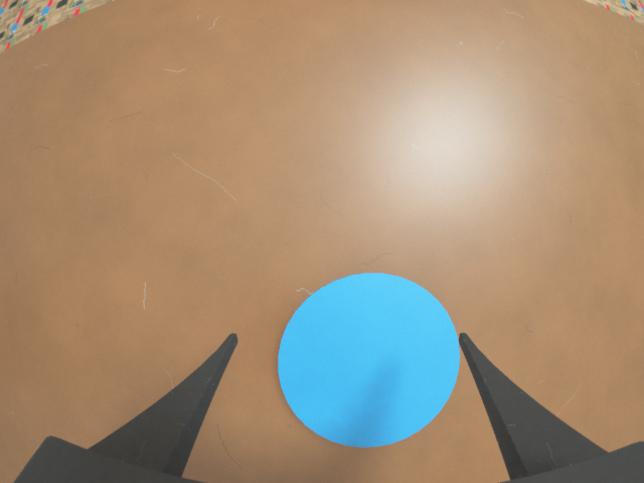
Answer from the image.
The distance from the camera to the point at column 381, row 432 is 17 cm.
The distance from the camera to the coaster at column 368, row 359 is 18 cm.
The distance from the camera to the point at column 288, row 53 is 20 cm.
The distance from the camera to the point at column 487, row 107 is 20 cm.
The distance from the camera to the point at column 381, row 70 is 20 cm.
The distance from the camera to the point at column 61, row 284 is 18 cm.
